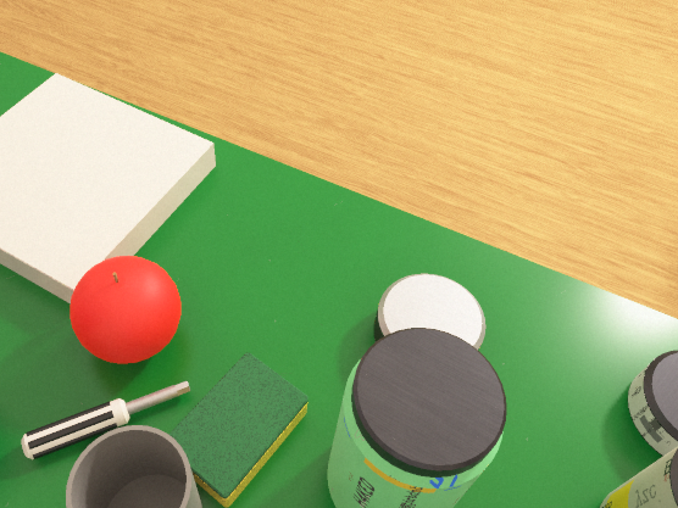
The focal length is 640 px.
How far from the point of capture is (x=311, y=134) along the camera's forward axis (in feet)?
5.236

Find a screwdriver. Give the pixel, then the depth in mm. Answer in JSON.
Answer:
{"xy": [92, 422], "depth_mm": 450}

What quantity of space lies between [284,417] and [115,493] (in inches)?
5.07

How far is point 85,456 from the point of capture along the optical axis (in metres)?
0.369

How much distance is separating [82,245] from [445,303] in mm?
304

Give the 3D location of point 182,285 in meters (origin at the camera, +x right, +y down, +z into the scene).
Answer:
(-0.136, 0.028, 0.550)

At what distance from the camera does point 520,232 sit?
4.801 feet

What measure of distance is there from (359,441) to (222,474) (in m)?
0.132

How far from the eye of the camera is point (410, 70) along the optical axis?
1.777 meters

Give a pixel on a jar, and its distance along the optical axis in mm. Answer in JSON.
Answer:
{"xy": [413, 433], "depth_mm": 333}

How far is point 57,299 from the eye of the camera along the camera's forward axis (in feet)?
1.739

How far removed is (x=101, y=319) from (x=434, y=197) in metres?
1.140

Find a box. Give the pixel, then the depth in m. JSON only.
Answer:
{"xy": [62, 183], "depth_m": 0.564}

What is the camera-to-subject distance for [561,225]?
1484 mm

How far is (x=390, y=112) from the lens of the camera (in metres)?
1.667

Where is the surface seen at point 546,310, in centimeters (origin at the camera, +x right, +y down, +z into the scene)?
(17.8, 4.8, 56.9)

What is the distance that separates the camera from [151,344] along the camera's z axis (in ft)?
1.526
